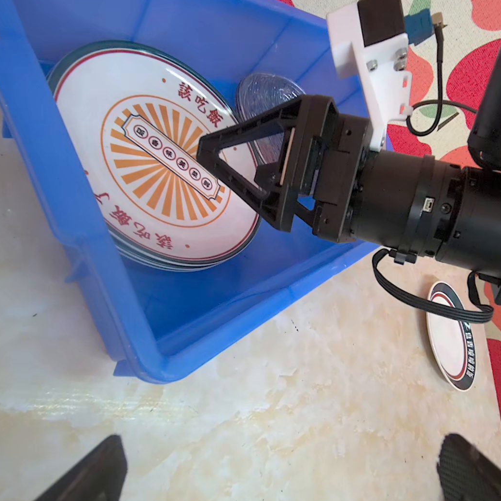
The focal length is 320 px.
[request] From the wrist cam's point of view, where is the sunburst plate near (149,181) relative to the gripper's aim, horizontally and vertically? A rough figure will do. Use a full sentence.
[reply] The alignment correction needed for the sunburst plate near (149,181) in the gripper's frame is 4 inches to the left and 1 inch up.
[request] Tell me the along-axis distance from the gripper's tips to the sunburst plate near (149,181). A rough figure will do. Use a full sentence.
[reply] Depth-wise, along the approach, the sunburst plate near (149,181) lies in front of the fingers by 8 inches.
